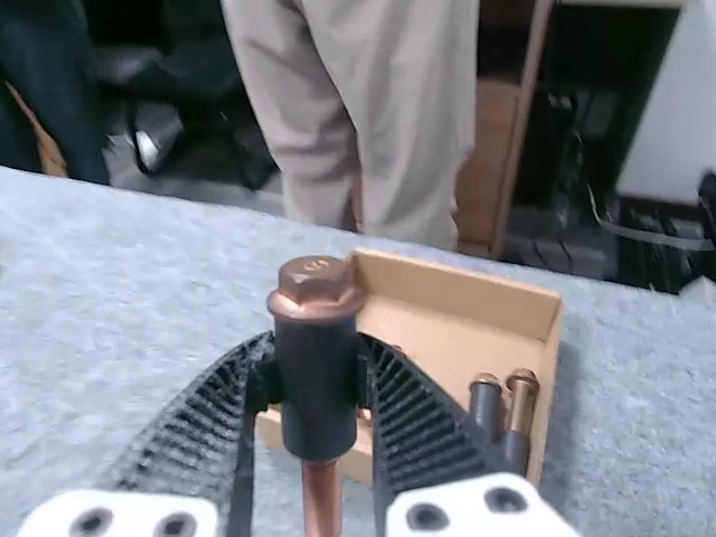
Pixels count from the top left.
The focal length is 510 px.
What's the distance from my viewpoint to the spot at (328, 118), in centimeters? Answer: 68.5
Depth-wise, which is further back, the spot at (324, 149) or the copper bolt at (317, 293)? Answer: spot at (324, 149)
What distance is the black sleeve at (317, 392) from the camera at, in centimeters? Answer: 12.2
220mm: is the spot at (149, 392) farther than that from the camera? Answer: Yes.
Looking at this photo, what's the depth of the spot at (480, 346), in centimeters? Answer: 34.9
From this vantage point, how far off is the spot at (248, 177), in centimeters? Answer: 154.9
